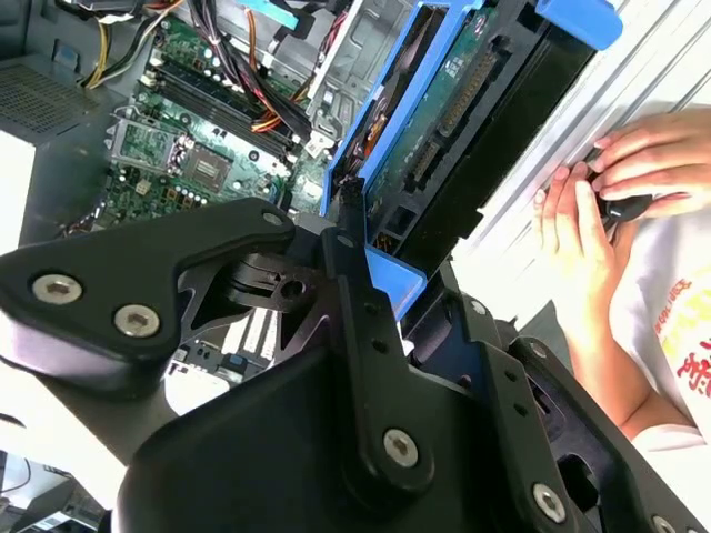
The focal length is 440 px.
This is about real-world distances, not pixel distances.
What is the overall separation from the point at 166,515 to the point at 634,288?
0.70 metres

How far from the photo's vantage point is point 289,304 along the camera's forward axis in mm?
116

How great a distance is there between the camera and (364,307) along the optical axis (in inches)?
3.63

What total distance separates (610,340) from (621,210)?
7.69 inches

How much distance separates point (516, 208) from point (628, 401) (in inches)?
13.50

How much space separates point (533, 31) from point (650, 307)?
65.0cm

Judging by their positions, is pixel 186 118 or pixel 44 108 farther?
pixel 186 118

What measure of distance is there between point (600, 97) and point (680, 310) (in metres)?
0.34

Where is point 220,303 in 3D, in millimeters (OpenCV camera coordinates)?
(-32, 10, 107)

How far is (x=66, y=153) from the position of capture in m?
0.36

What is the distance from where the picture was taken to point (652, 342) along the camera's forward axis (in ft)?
2.08

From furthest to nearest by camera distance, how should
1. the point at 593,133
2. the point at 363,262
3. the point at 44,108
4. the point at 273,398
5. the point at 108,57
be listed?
the point at 593,133 → the point at 108,57 → the point at 44,108 → the point at 363,262 → the point at 273,398

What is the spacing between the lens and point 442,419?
0.262ft

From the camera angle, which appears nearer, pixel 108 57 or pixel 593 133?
pixel 108 57

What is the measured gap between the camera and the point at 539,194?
0.49 metres

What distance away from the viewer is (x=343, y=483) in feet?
0.20

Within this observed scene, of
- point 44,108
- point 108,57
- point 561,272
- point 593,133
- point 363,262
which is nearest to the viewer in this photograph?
point 363,262

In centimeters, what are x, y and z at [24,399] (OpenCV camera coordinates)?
(-4.7, 1.9, 6.3)

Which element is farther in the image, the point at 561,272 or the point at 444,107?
the point at 561,272

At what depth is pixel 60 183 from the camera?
37.8 centimetres

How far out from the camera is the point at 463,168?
0.12 metres

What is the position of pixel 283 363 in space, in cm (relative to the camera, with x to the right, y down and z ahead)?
(-1.2, 1.8, 7.9)

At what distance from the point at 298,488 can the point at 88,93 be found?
46.3cm
